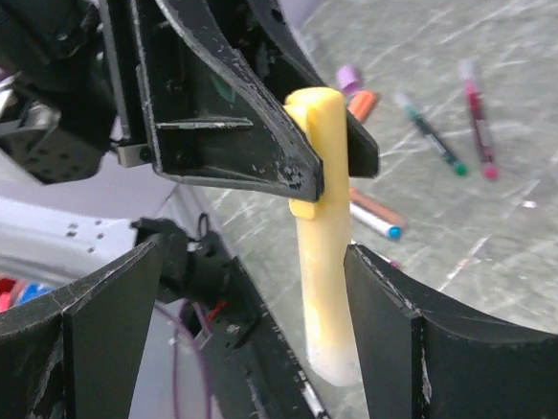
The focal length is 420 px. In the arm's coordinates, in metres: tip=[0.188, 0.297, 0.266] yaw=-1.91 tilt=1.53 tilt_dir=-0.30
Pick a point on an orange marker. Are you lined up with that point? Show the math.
Orange marker: pixel (362, 104)
Going straight down, the gripper lands at: (297, 273)
Error right in the picture ≈ -0.062 m, ignoring height (the point only appears right of the landing spot because of the viewpoint)
Error up in the picture ≈ 0.324 m
Picture right, in the arm's axes = (cos(yaw), sin(yaw)) = (cos(-1.91), sin(-1.91)) = (-0.333, -0.943)
Picture up, in the arm's axes = (-sin(yaw), cos(yaw)) = (0.943, -0.333)
Move = error right * picture right + error up * picture up = -0.062 * (-0.333, -0.943) + 0.324 * (0.943, -0.333) = (0.326, -0.049) m
Target = tip + move = (0.188, 0.297) + (0.326, -0.049) = (0.514, 0.248) m
Length of the move = sqrt(0.326^2 + (-0.049)^2) = 0.330 m
Lined up (within 0.02 m)? 0.330 >= 0.02, so no
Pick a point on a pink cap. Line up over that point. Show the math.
Pink cap: pixel (347, 80)
Going straight down, the gripper lands at: (297, 273)
Error right in the picture ≈ -0.073 m, ignoring height (the point only appears right of the landing spot because of the viewpoint)
Error up in the picture ≈ 0.375 m
Picture right, in the arm's axes = (cos(yaw), sin(yaw)) = (cos(-1.91), sin(-1.91)) = (-0.333, -0.943)
Picture up, in the arm's axes = (-sin(yaw), cos(yaw)) = (0.943, -0.333)
Move = error right * picture right + error up * picture up = -0.073 * (-0.333, -0.943) + 0.375 * (0.943, -0.333) = (0.378, -0.056) m
Target = tip + move = (0.188, 0.297) + (0.378, -0.056) = (0.566, 0.241) m
Length of the move = sqrt(0.378^2 + (-0.056)^2) = 0.382 m
Lined up already (within 0.02 m)? 0.382 >= 0.02, so no
